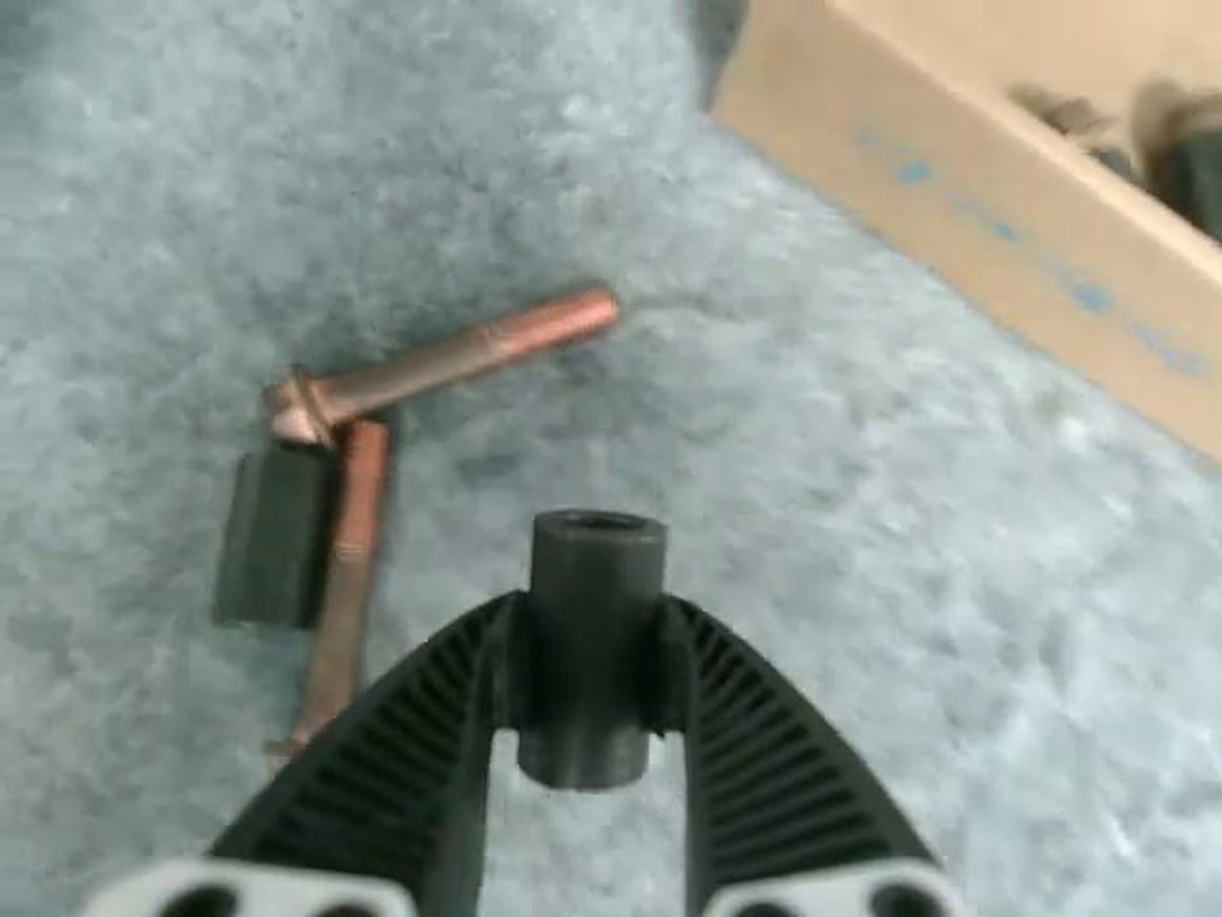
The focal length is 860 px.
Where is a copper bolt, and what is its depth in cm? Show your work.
Location: (308, 405)
Edges: (272, 416), (606, 328)
Apparent size = √((606 − 272)² + (416 − 328)²) = 345 px
True size ≈ 7.0 cm
Distance from the camera = focal length × true size / apparent size = 860 × 7.0 / 345 = 17.4 cm
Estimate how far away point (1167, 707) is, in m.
0.190
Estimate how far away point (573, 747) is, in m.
0.110
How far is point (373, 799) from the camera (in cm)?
8.2
